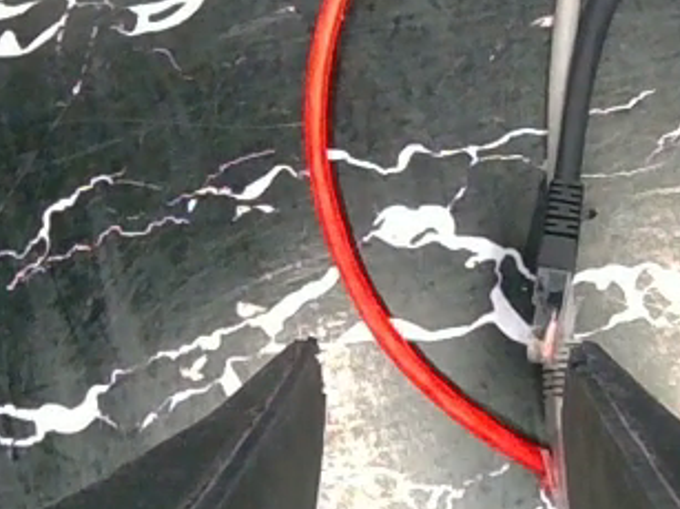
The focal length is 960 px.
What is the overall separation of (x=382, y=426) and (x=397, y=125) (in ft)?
0.259

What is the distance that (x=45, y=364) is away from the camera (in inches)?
10.76

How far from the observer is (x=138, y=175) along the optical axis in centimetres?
26.6

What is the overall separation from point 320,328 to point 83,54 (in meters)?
0.099

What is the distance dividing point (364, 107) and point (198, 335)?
0.075 meters

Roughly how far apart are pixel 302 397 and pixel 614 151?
142 mm

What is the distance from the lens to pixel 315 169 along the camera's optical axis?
0.249 meters

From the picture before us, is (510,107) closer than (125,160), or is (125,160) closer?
(510,107)

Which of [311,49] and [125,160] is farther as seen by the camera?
[125,160]

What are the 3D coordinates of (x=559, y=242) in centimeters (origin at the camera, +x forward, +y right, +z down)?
(23.5, 5.5, -0.3)

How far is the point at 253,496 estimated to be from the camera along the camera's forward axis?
0.100 m

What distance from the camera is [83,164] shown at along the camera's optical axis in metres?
0.270

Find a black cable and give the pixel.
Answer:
[554, 229]

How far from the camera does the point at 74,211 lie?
0.888ft

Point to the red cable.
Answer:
(324, 138)

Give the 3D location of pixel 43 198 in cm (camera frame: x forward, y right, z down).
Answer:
(27.3, -8.0, -1.6)

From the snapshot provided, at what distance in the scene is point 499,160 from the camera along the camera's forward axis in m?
0.245

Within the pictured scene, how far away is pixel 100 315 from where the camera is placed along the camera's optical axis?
0.885ft
